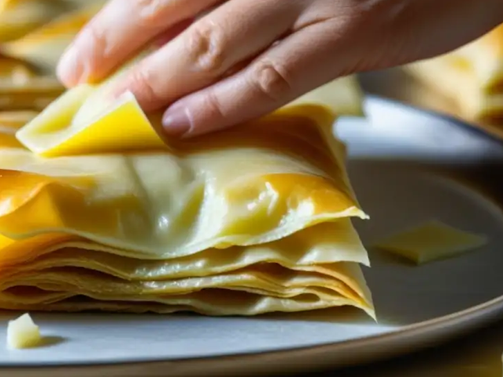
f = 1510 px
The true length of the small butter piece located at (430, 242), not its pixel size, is 28 mm.
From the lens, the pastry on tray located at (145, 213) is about 340 mm away.
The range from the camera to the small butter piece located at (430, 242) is 371 mm.
